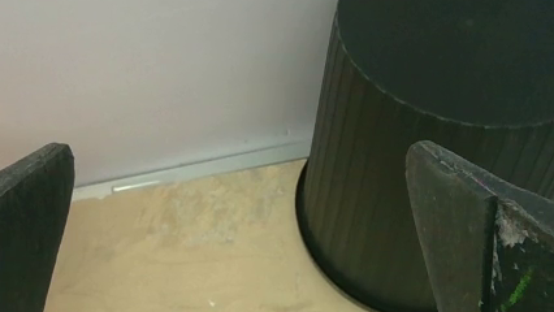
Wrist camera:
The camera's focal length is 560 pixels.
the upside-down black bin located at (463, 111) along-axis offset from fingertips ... 12 centimeters
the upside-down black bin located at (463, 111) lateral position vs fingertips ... Right: 13 centimeters
